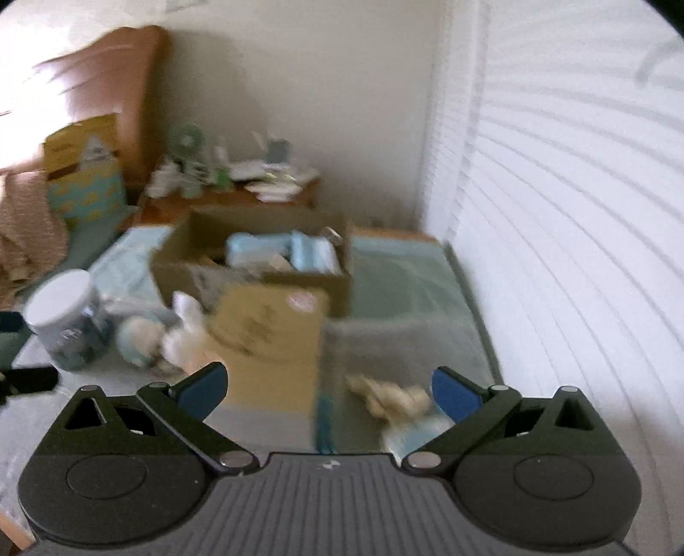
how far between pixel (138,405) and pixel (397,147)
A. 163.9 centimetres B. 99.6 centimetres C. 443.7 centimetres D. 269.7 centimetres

B.

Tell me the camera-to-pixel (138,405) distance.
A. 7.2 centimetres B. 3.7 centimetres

A.

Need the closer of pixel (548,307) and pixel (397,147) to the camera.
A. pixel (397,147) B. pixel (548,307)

B.

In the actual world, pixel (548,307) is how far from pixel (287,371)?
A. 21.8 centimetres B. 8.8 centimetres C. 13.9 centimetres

A.

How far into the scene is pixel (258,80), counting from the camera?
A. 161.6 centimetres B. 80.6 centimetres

B.

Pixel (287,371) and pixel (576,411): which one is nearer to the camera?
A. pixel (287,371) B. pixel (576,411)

B.

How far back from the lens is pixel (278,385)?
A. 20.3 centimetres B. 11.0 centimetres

A.

